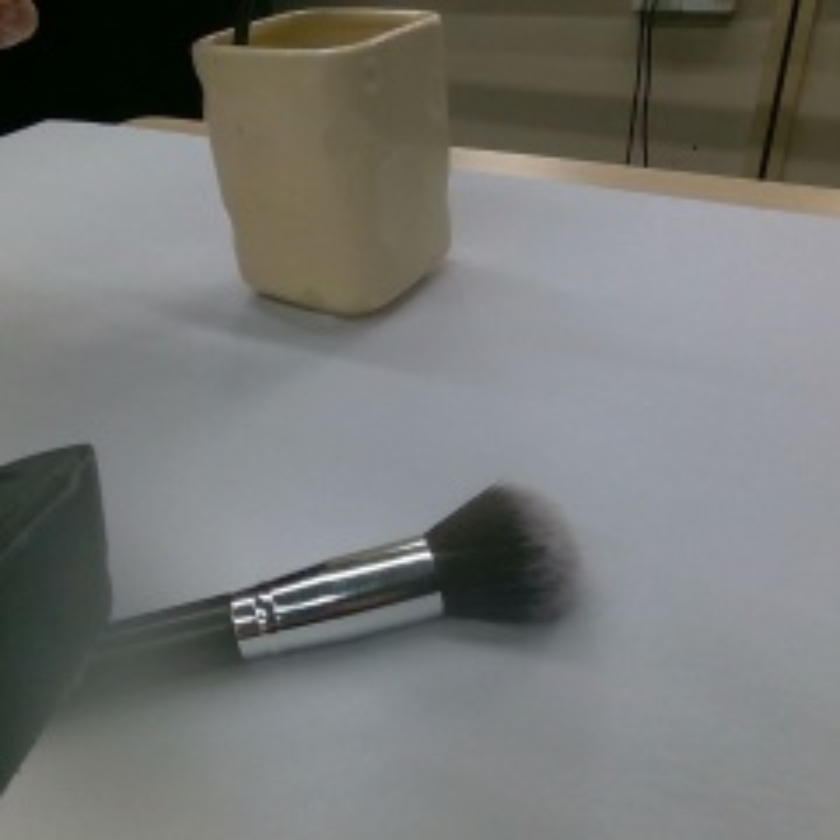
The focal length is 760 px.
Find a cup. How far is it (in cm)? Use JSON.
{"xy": [327, 96], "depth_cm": 26.9}
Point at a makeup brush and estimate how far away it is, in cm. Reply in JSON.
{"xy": [484, 568], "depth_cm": 18.9}
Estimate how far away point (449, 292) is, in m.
0.34
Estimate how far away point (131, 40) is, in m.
1.07
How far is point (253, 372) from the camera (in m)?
0.30
